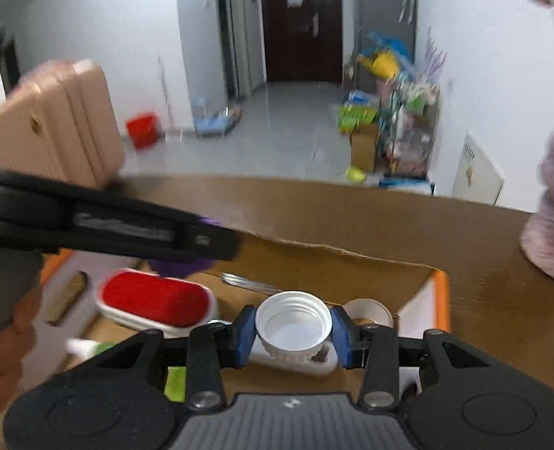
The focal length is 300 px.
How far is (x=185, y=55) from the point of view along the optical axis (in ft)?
7.36

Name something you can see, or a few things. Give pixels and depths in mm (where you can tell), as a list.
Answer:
- paper cup (367,311): 221 mm
- red-and-white brush (156,300): 240 mm
- white threaded cap (292,323): 137 mm
- small brown brush (68,294): 232 mm
- fork (249,283): 259 mm
- purple cap (182,266)

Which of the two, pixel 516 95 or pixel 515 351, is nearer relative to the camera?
pixel 515 351

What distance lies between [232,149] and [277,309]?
2421 mm

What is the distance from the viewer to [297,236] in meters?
0.34

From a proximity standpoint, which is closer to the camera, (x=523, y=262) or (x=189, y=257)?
(x=189, y=257)

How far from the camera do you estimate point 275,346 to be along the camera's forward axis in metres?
0.12

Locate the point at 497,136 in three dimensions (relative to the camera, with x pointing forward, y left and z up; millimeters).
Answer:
(780, -752, 323)

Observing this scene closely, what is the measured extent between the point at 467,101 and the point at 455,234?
1.10 meters

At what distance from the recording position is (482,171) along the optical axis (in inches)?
34.52

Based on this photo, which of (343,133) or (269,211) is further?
(343,133)

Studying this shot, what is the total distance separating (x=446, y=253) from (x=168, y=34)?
2709mm

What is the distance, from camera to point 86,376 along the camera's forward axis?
0.181 ft

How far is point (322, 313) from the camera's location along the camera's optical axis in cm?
13.4

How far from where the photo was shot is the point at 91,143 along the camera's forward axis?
0.39 metres

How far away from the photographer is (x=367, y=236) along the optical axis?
32.9 cm

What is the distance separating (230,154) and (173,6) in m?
1.46

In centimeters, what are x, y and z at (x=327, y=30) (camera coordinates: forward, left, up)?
(355.0, -67.6, 281.8)
